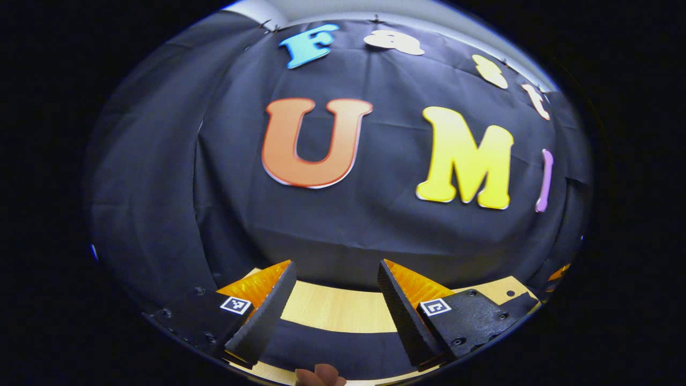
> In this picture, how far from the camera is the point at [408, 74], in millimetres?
It's 388 mm away.
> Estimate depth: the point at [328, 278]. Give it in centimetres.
The point at [328, 278] sits about 47.5 cm away.
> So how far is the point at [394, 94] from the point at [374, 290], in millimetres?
Around 690 mm.
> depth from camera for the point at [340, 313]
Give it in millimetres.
360 mm from the camera.
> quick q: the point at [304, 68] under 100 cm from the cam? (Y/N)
Y
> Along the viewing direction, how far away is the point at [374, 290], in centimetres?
Around 46.9 cm.
